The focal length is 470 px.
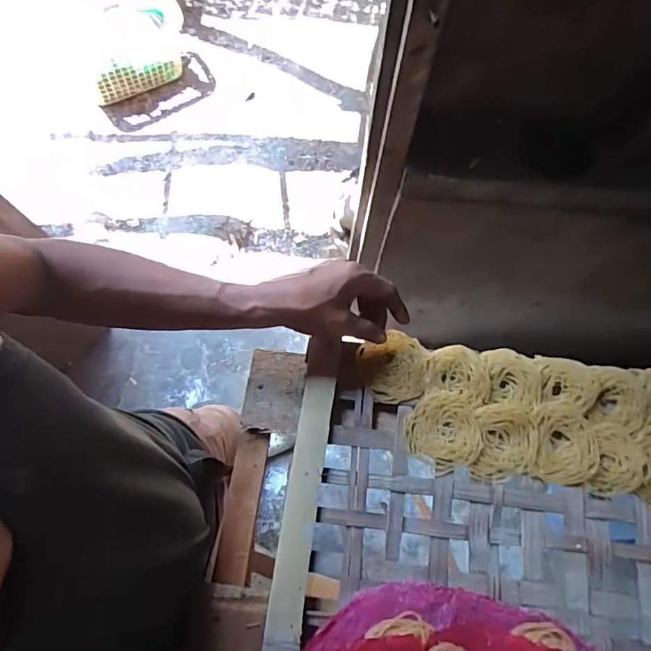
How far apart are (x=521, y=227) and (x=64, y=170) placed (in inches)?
57.77

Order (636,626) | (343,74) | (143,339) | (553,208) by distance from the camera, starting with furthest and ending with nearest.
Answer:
(343,74)
(143,339)
(553,208)
(636,626)

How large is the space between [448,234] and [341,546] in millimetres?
562

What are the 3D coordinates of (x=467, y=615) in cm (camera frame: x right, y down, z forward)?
(12.4, 25.4, 41.0)

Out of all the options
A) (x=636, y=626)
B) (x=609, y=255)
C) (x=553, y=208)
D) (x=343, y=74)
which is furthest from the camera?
(x=343, y=74)

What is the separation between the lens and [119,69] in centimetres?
150.6

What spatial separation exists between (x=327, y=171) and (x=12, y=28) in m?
1.186

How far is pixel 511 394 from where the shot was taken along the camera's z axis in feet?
1.556

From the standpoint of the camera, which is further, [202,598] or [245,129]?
[245,129]

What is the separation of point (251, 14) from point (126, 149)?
0.763 metres

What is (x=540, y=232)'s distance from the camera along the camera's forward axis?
2.619 ft

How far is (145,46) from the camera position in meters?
1.543

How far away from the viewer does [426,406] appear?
0.471 metres

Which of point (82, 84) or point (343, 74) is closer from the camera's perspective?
point (82, 84)

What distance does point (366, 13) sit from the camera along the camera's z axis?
185.0 centimetres

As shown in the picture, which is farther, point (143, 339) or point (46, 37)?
point (46, 37)

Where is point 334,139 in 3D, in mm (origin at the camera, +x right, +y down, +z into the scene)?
(34, -667, 1680)

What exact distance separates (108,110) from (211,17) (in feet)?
1.906

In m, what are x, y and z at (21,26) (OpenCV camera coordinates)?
(-1.044, -1.030, 1.611)

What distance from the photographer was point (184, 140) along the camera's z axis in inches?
62.90

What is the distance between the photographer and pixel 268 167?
63.18 inches

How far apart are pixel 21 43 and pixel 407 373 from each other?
6.292 feet

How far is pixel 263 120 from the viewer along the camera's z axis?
1.659 meters
